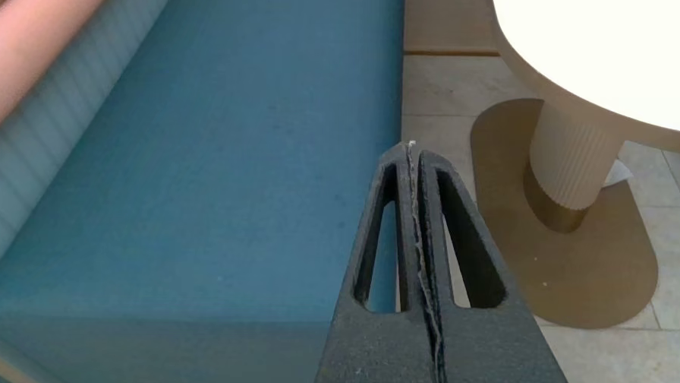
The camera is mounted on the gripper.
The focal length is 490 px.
Prompt: What distance is the table pedestal at (572,166) from the camera at? Measure in m. Digits only.
Response: 1.037

Prompt: In this picture, how far from the camera is point (31,292)? Measure in m. Digits only.
Response: 0.611

Prompt: How far from point (138,19) is the table pedestal at (572,166)? Measure in m. Digits only.
Response: 0.932

Prompt: Which is farther from the spot the photo was taken from, point (58,175) or point (555,145)?
Response: point (555,145)

Prompt: For this image, is the camera closer to point (138,19) or not, when compared with point (278,131)?
Response: No

